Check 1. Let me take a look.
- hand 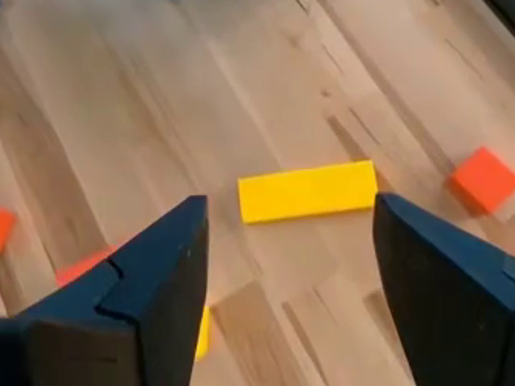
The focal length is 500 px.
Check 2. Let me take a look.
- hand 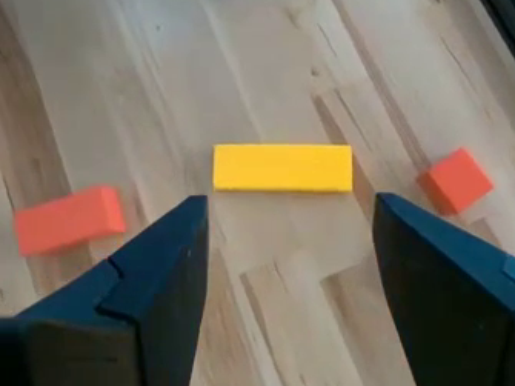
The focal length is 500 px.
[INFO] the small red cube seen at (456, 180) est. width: 3.6 centimeters
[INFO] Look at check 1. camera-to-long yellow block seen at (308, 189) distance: 32.7 centimeters
